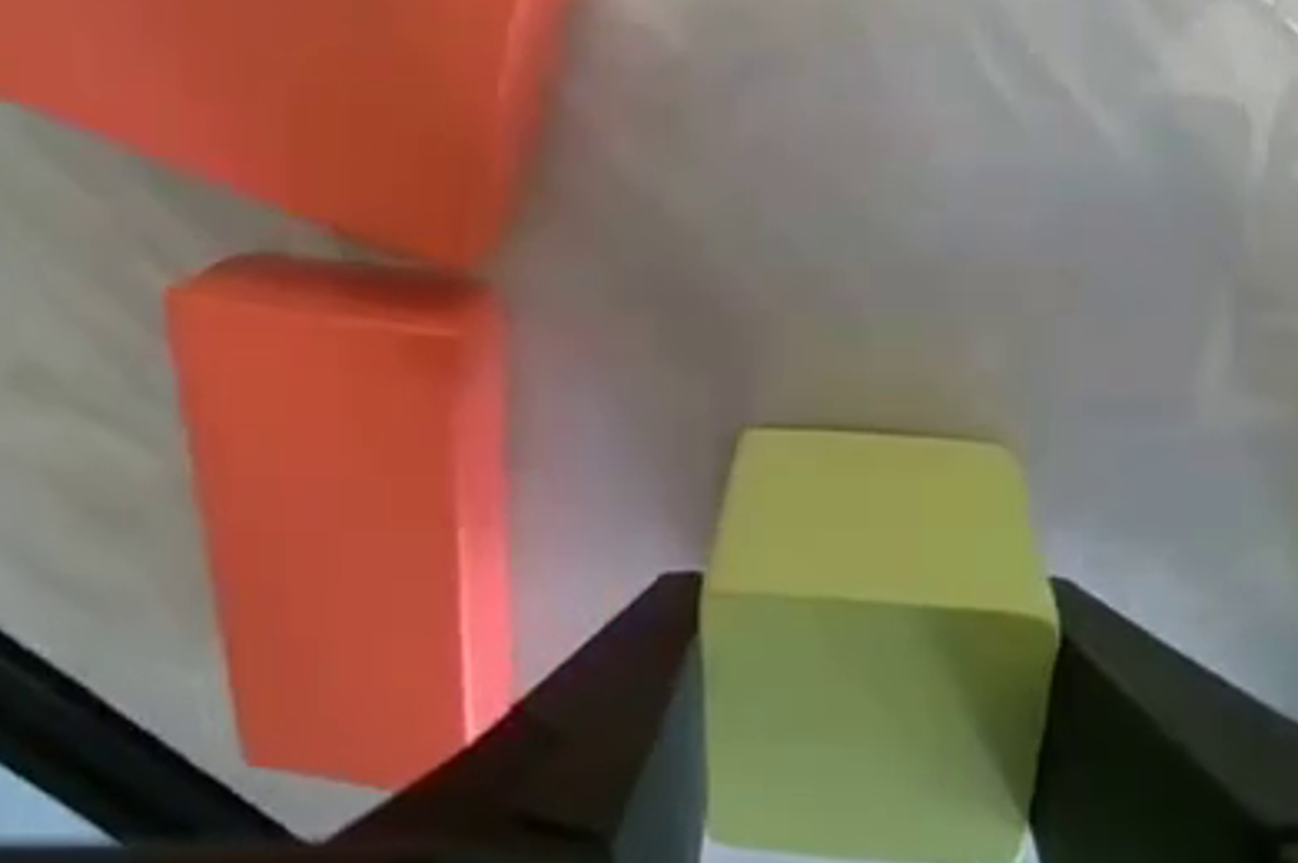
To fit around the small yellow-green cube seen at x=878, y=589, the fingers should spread 29 millimetres.
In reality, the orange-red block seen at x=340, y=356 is 31 millimetres wide.
